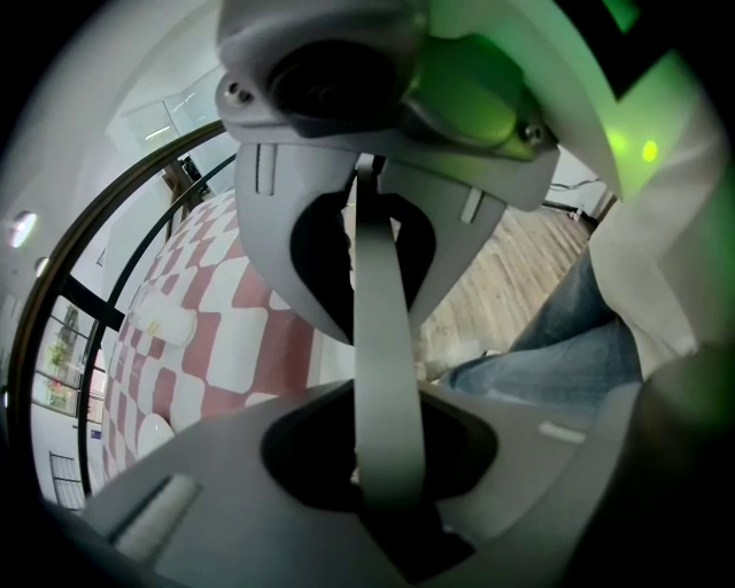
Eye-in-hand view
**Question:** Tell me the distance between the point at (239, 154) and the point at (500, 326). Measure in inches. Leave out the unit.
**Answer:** 45

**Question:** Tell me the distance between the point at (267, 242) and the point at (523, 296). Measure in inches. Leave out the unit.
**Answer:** 52

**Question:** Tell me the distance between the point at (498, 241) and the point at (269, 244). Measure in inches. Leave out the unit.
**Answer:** 61

